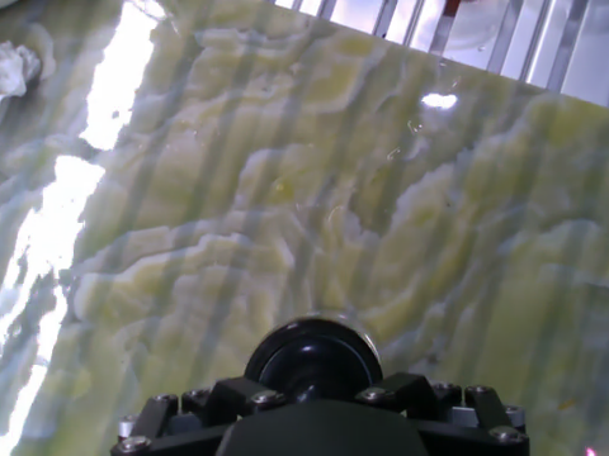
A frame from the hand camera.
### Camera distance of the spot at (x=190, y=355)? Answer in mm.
Approximately 378mm

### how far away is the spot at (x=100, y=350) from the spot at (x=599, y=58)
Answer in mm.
Approximately 380mm

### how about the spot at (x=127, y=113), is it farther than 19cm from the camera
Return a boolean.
True

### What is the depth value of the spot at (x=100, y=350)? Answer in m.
Approximately 0.386m

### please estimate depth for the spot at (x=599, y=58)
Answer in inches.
Approximately 14.6in

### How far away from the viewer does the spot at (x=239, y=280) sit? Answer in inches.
Approximately 14.9in

